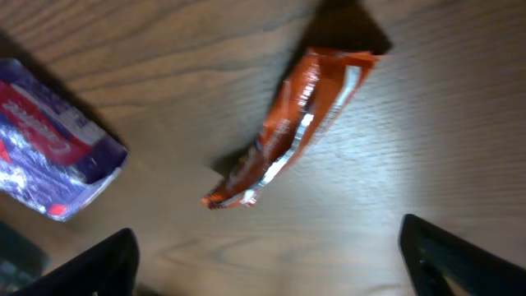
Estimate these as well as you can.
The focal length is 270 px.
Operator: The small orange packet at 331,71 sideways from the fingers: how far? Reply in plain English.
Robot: The horizontal offset in the image from the tool tip to the small orange packet at 331,71 is 1.4 in right.
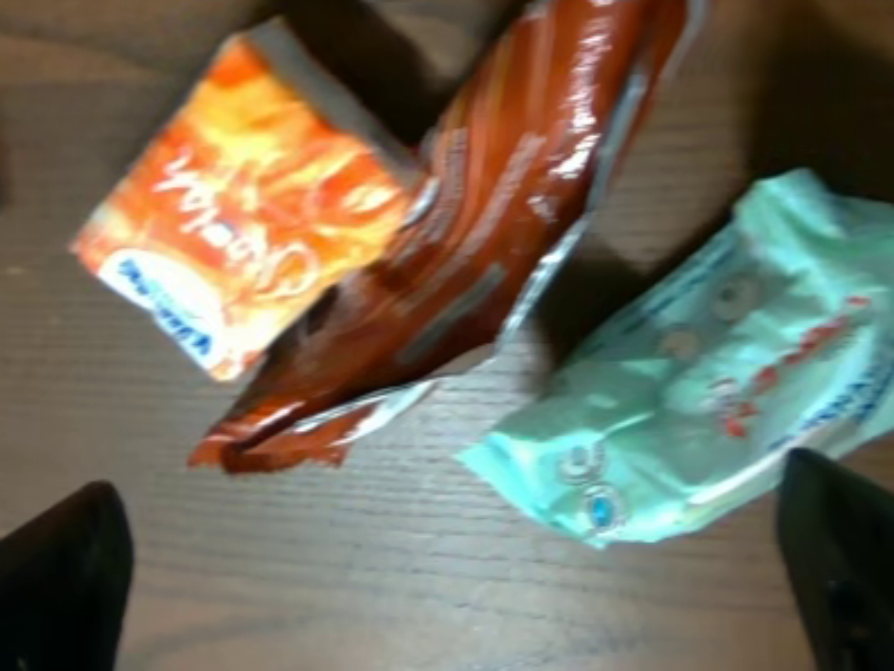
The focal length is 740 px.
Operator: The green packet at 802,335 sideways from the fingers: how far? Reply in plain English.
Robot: The horizontal offset in the image from the tool tip to the green packet at 802,335 is 2.8 in right.
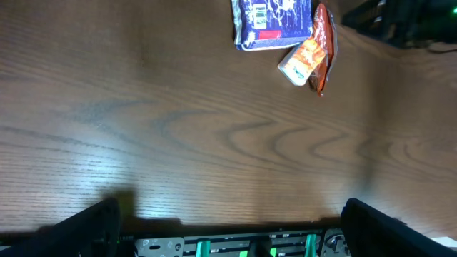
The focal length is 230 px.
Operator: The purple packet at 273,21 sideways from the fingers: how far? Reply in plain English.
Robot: The horizontal offset in the image from the tool tip to the purple packet at 273,21 is 2.6 in right.
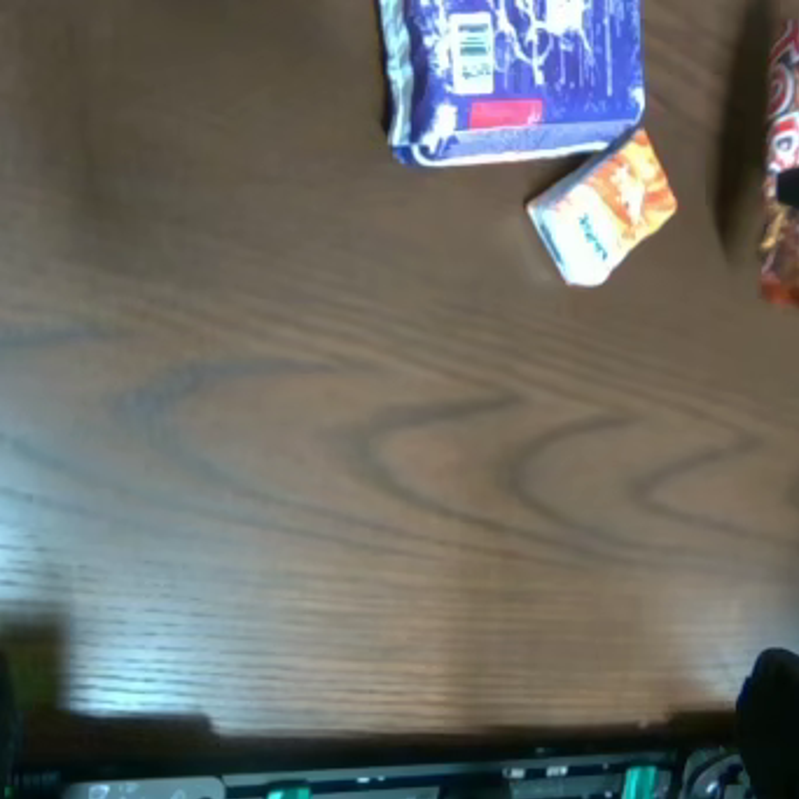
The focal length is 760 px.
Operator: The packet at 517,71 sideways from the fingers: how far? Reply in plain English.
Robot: The horizontal offset in the image from the tool tip to the packet at 517,71 is 2.6 in right.
